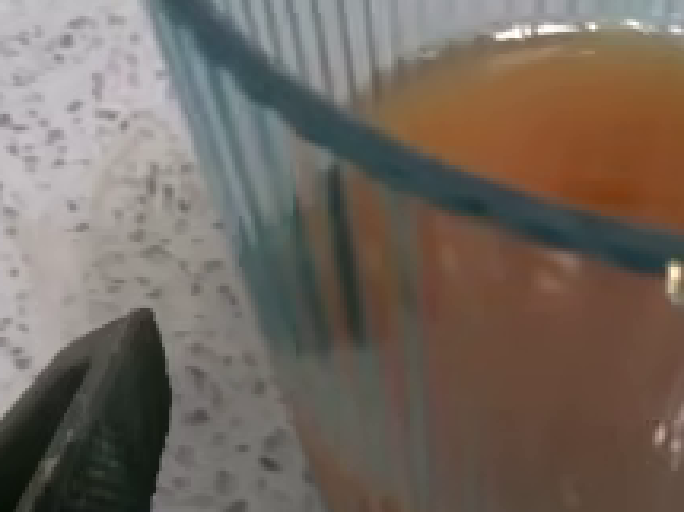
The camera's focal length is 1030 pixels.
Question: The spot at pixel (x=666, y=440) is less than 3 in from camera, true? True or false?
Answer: true

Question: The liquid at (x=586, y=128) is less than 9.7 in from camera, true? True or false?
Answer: true

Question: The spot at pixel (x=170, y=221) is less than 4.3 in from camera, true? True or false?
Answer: false

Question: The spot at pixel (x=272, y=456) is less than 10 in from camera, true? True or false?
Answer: true

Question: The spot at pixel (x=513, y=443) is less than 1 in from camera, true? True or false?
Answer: false

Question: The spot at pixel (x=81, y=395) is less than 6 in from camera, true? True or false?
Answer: true

